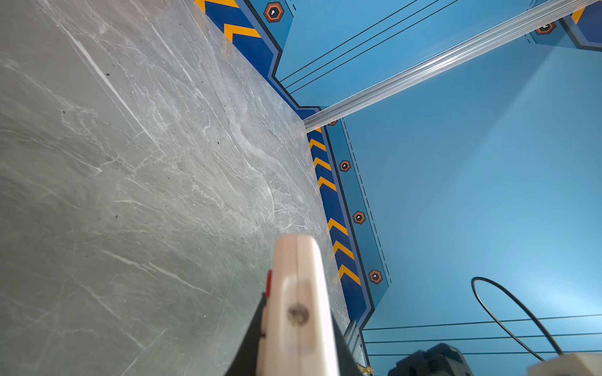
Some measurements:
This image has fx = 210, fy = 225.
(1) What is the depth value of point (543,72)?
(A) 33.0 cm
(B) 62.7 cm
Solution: (B) 62.7 cm
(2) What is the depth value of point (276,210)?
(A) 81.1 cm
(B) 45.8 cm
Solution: (B) 45.8 cm
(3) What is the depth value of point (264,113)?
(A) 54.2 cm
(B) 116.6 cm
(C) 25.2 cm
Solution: (A) 54.2 cm
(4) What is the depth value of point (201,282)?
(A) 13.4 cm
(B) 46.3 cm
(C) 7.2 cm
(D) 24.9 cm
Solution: (D) 24.9 cm
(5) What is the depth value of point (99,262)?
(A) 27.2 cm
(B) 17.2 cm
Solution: (B) 17.2 cm
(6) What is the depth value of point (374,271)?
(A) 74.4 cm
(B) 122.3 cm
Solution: (A) 74.4 cm
